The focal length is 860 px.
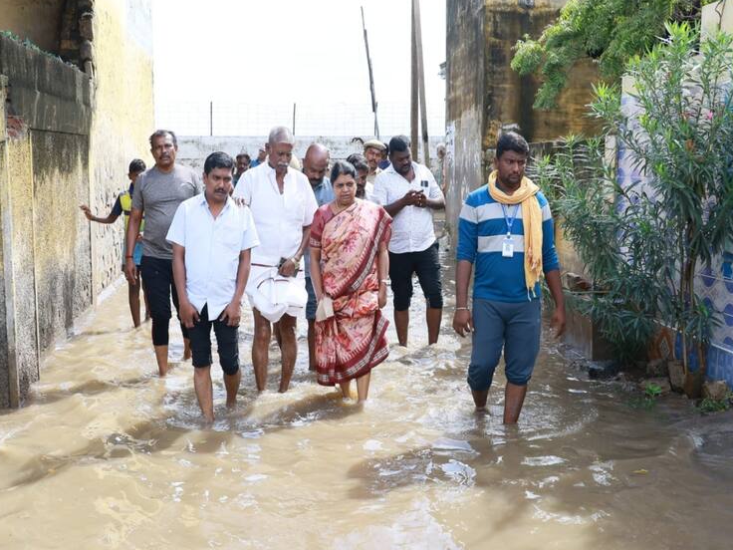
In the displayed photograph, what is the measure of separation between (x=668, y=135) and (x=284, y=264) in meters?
2.70

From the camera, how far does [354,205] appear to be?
5.89 m

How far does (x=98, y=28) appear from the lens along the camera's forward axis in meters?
10.4

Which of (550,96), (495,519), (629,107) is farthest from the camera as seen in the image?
(550,96)

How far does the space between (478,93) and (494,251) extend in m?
8.24

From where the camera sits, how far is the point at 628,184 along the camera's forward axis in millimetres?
7144

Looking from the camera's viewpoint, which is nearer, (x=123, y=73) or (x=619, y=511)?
(x=619, y=511)

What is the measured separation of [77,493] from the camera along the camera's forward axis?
425 cm

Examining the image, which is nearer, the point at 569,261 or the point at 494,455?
the point at 494,455

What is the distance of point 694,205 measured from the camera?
539 centimetres

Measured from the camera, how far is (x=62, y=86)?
790 centimetres

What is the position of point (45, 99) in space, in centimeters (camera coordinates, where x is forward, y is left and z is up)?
(707, 263, 144)

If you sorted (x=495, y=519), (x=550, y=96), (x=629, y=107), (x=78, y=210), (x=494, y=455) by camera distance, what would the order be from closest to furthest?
(x=495, y=519), (x=494, y=455), (x=629, y=107), (x=78, y=210), (x=550, y=96)

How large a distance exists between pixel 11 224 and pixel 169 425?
1677 mm

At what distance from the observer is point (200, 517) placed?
4.01 metres

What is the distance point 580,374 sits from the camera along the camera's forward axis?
6.82 metres

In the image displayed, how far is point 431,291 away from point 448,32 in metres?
8.96

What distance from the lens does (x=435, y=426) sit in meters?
5.49

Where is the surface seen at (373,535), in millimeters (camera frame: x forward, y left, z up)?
(3820, -33, -1151)

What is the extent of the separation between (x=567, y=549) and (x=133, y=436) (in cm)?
276

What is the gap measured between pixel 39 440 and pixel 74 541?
1.51 metres

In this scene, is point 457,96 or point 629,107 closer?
point 629,107

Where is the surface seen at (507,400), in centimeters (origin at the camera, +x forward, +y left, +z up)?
(539, -88, -78)
